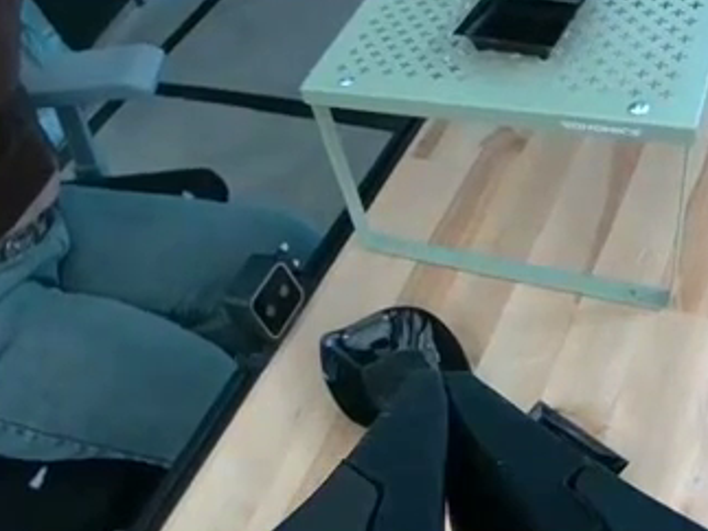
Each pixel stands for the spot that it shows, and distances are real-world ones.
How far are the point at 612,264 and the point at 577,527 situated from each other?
450 mm

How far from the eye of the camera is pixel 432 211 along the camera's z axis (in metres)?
0.56

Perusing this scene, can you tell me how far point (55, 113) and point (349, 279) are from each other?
58.4 centimetres

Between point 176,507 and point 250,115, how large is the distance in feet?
6.21

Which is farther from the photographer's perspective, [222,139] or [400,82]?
[222,139]

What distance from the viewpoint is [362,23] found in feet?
1.55

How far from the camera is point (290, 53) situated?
2407mm

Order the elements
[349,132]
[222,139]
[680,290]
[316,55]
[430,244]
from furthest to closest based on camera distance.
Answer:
1. [316,55]
2. [222,139]
3. [349,132]
4. [430,244]
5. [680,290]

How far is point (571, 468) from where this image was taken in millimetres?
71

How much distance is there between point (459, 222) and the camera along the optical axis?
544mm

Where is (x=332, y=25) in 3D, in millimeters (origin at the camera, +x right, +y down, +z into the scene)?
(-72, -818, 2462)

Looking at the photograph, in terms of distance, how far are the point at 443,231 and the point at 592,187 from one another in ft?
0.38

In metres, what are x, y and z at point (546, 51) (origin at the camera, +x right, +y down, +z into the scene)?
(0.107, -0.118, 0.392)

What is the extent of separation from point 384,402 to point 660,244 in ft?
0.72

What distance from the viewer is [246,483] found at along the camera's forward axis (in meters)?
0.45

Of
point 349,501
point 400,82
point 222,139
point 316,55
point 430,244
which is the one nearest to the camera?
point 349,501

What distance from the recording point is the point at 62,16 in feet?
8.42

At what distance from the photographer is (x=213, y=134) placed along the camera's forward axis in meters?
2.22

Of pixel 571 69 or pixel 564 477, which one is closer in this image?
pixel 564 477

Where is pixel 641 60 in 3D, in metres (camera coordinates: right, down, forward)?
(0.154, -0.110, 0.376)

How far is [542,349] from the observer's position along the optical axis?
0.45 meters

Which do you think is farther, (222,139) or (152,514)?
(222,139)

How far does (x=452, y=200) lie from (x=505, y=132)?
0.277ft
